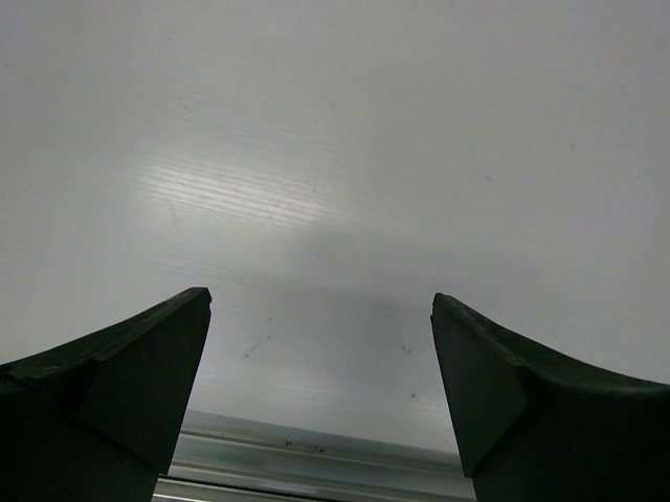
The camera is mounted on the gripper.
1. i need the depth for the point at (x=415, y=68)
335mm
2. What distance separates the point at (x=543, y=71) from the camera?
341mm
3. I'd like the distance from the camera to the point at (x=204, y=248).
334mm
4. Find the depth of the point at (x=50, y=483).
72mm
